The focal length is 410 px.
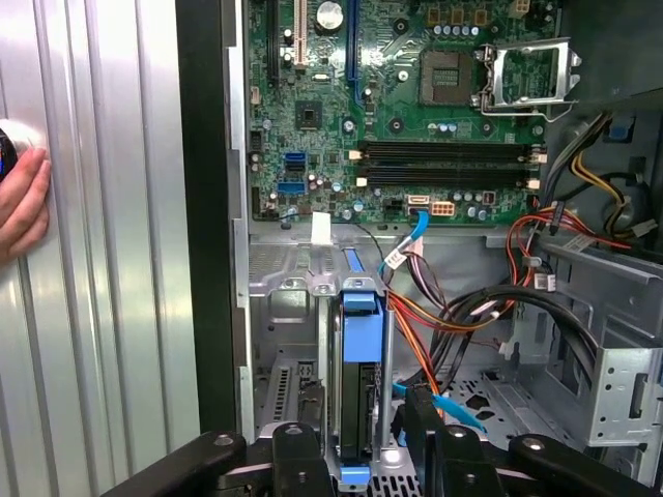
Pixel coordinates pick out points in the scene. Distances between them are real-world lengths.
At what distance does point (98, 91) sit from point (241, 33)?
0.221 metres

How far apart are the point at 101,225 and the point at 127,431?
202 millimetres

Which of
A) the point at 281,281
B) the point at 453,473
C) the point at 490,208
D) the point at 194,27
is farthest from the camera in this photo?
the point at 490,208

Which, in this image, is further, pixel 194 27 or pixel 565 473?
pixel 194 27

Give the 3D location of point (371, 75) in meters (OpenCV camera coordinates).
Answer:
(0.032, -0.144, 0.328)

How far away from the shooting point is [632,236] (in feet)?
1.178

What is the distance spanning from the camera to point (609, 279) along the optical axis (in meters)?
0.265

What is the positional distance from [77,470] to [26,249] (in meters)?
0.224

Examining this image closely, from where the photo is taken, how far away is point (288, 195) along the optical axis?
342mm

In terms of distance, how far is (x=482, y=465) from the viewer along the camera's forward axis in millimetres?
92

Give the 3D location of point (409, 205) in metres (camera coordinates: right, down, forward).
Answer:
(0.066, -0.040, 0.344)

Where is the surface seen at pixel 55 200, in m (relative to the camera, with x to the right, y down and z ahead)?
(-0.241, -0.046, 0.354)

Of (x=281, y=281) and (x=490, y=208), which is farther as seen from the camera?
(x=490, y=208)

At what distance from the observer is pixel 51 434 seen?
15.39 inches

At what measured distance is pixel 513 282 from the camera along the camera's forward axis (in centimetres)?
34.9

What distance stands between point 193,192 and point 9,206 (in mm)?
237

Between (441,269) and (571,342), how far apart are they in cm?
12.6

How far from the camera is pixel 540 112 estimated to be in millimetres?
331

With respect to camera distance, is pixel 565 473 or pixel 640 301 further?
pixel 640 301

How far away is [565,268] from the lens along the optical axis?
316 mm

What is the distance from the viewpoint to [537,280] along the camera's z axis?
0.339 meters

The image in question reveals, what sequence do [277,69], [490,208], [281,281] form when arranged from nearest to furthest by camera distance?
[281,281]
[277,69]
[490,208]

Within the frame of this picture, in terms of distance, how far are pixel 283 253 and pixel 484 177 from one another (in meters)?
0.179
